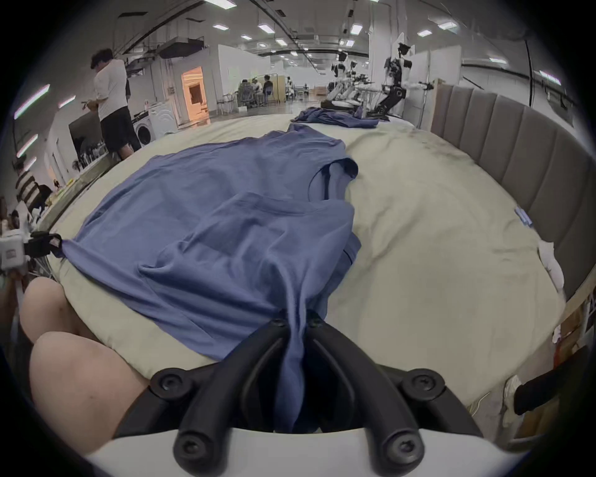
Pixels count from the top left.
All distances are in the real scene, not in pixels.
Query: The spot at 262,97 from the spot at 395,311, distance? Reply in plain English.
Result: Straight-line distance, the spot at 262,97 to the spot at 395,311: 745.4 centimeters.
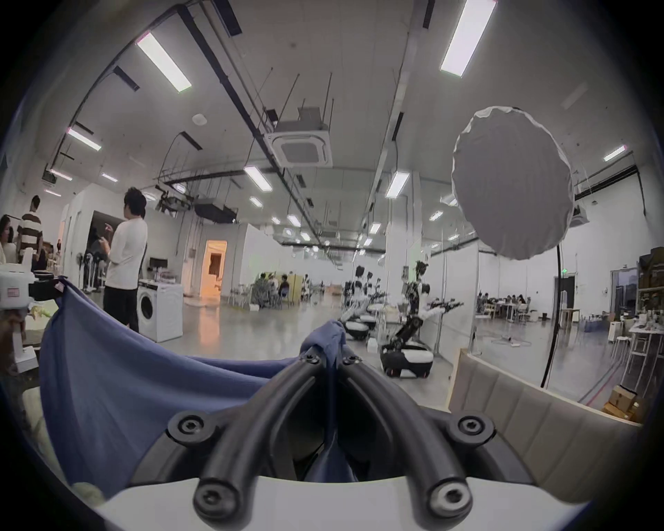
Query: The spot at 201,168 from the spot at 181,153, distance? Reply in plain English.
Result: Straight-line distance, the spot at 201,168 to the spot at 181,153: 112.5 centimeters.
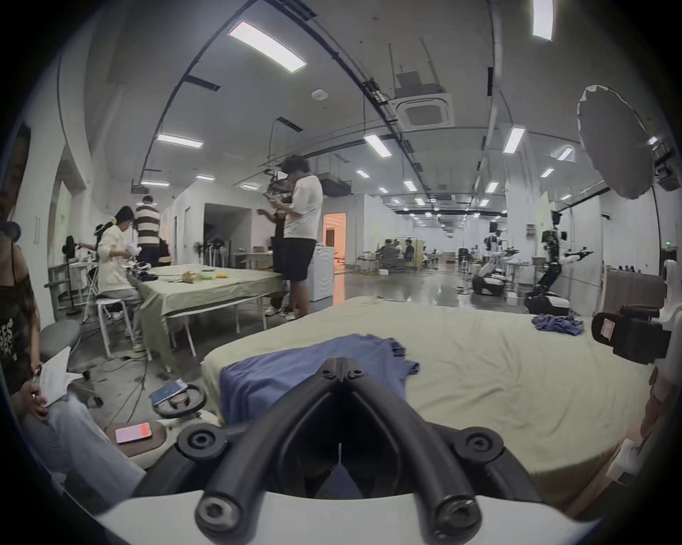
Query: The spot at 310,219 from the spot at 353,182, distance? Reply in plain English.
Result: Straight-line distance, the spot at 310,219 to the spot at 353,182: 741.6 centimeters.
